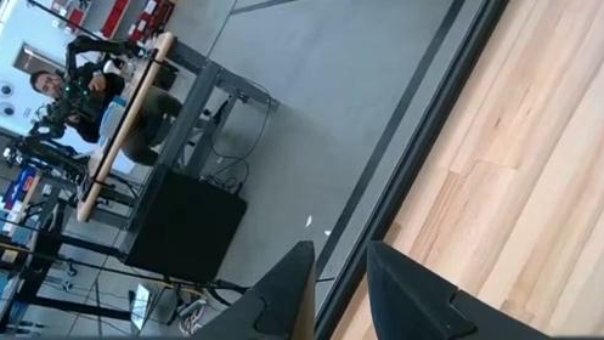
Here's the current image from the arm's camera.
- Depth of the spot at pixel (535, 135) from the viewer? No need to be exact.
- 0.4 m
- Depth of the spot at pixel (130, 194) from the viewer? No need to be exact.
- 3.0 m
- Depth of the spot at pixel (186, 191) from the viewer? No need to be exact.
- 2.4 m
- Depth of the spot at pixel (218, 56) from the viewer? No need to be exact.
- 4.4 m
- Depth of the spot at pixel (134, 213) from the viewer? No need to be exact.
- 2.4 m
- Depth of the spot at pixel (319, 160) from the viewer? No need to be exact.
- 2.2 m
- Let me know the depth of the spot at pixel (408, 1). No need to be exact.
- 2.1 m
